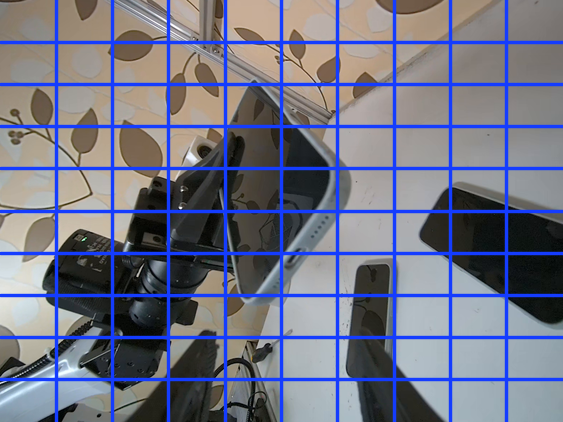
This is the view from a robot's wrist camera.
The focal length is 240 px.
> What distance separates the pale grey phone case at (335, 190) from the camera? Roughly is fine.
About 8cm.
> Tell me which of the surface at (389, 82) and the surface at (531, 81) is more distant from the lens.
The surface at (389, 82).
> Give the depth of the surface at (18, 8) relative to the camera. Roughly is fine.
About 58cm.
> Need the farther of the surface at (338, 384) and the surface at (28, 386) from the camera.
The surface at (338, 384).
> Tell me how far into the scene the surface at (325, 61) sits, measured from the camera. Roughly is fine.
About 60cm.
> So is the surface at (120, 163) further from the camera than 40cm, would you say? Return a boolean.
True
